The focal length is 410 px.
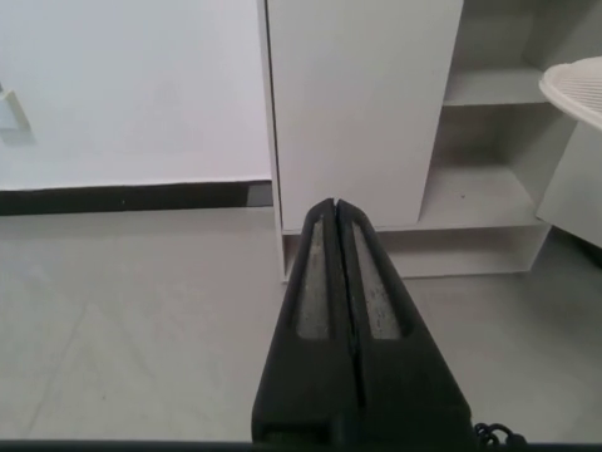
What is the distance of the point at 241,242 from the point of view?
0.936m

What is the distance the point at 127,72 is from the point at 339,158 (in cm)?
49.8

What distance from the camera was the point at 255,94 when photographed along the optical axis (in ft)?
2.869

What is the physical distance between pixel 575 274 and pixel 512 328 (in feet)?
0.754

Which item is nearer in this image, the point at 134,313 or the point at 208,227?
the point at 134,313

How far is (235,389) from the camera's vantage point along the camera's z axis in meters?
0.680

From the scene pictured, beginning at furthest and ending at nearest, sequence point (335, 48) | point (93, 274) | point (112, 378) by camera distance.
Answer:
point (93, 274) > point (112, 378) > point (335, 48)

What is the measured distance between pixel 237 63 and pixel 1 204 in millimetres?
688

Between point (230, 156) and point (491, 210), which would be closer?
point (491, 210)

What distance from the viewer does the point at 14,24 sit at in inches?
30.59

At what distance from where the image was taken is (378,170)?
684mm

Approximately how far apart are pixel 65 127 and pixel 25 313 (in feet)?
1.328

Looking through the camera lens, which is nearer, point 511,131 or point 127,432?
point 127,432

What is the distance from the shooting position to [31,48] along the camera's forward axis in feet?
2.635

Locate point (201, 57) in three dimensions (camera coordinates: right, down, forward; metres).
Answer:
(-0.203, -0.341, 0.828)

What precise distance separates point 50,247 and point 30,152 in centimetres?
22.4

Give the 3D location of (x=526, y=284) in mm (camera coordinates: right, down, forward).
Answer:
(475, 124, 856)

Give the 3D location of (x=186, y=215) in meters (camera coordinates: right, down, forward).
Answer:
(-0.284, -0.025, 1.004)

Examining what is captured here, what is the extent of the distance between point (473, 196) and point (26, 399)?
0.892m

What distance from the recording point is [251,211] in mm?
1012

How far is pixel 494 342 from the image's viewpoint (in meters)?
0.755

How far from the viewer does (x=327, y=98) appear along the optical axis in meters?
0.599

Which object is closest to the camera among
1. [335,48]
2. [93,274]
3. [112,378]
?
[335,48]
